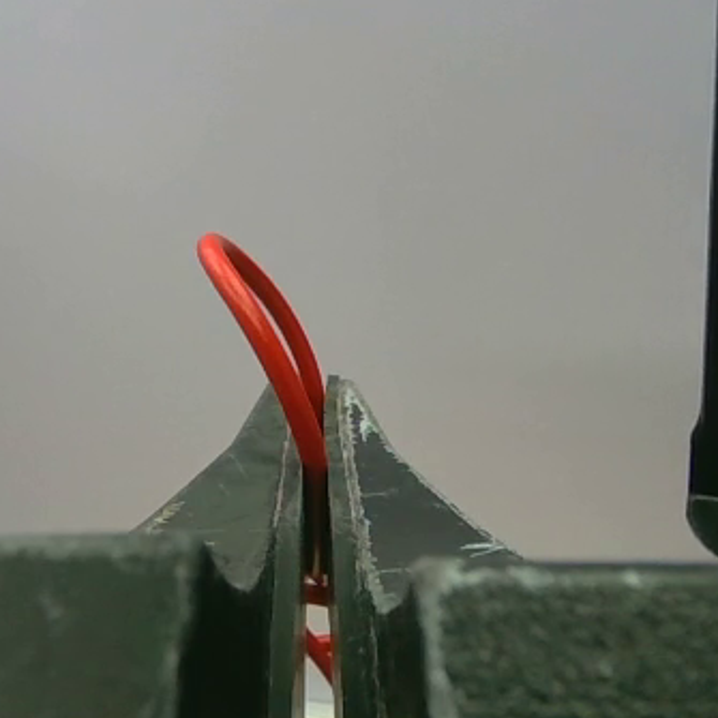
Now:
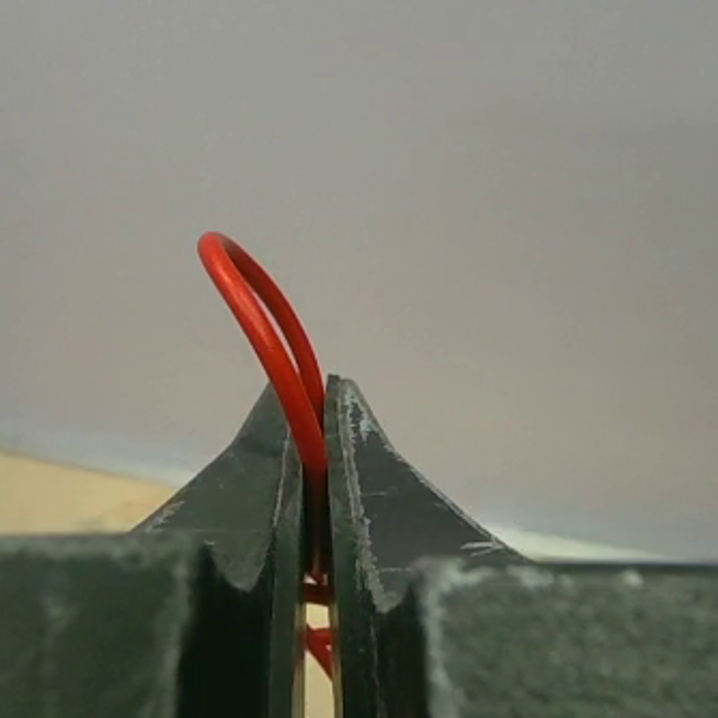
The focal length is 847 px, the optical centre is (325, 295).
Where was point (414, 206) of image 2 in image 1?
[429, 450]
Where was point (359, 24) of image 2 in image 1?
[365, 315]
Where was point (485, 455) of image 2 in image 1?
hidden
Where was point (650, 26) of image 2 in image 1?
[590, 301]
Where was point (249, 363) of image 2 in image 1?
hidden
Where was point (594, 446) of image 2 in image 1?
hidden
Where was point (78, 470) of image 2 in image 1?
hidden
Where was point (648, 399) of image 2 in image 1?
hidden
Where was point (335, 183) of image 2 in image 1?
hidden
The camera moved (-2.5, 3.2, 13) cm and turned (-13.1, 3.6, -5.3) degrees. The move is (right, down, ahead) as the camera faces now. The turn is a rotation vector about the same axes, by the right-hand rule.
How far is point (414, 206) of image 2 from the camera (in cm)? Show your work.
In image 1: (429, 450)
Lens distortion: small
Without the rotation = (429, 450) rotated by (13.1, -3.6, 5.3) degrees = (368, 261)
Parallax in y = 261 - 206 = 55 px
Pixels from centre = 261 - 295 = -34 px
Depth = (focal length * move down - pixels from centre * move ahead) / parallax = (847 * 3.2 - (-34) * 13) / 55 = (2710.4 - (-442)) / 55 = 3152.4 / 55 = 57.3 cm
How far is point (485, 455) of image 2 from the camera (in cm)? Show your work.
In image 1: hidden, so can't triangulate
Estimated depth ≈ 68.5 cm
